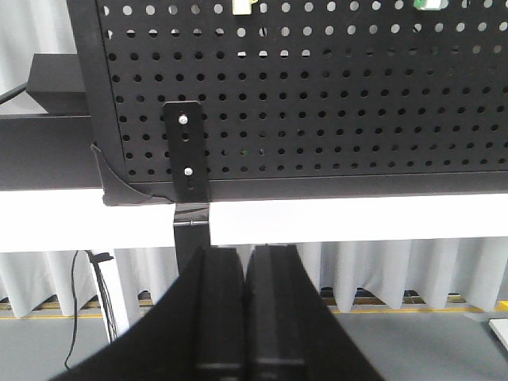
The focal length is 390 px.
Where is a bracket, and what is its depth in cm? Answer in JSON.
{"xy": [182, 115], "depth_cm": 31.6}
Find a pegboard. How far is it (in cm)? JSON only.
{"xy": [311, 89], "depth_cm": 31.7}
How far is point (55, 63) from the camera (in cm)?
36.1
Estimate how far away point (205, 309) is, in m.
0.084
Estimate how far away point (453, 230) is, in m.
0.356
